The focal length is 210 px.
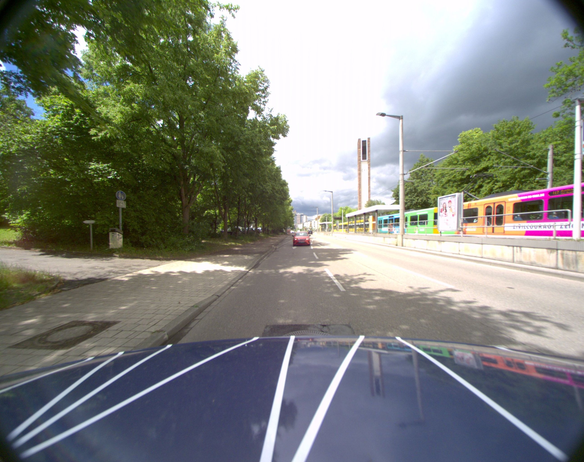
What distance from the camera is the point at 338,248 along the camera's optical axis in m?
16.5

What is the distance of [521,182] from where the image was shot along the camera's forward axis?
1805 centimetres

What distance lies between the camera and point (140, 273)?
7.08 metres

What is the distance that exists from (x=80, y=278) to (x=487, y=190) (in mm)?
29064

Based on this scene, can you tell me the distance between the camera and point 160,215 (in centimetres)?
1162

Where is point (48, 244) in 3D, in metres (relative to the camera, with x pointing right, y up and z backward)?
(-12.69, -0.60, -10.64)

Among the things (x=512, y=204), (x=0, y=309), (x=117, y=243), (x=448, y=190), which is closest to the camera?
(x=0, y=309)

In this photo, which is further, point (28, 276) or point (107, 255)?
point (107, 255)

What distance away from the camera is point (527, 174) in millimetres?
18521

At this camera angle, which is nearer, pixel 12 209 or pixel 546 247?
pixel 546 247

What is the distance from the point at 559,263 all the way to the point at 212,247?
17.4m

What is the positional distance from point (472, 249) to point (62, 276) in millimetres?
14978

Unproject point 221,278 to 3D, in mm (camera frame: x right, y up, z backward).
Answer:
(-2569, -1608, -7356)

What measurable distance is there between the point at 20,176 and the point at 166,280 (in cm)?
963

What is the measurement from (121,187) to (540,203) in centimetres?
2535

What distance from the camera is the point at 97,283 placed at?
228 inches

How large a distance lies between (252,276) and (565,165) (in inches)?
1073

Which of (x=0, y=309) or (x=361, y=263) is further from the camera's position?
(x=361, y=263)

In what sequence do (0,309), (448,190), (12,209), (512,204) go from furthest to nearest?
(448,190) → (512,204) → (12,209) → (0,309)

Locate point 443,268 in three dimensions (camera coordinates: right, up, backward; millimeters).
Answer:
(5782, -1360, -7869)

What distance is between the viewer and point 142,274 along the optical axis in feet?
22.9

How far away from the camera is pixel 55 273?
6246 mm

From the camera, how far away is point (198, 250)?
491 inches
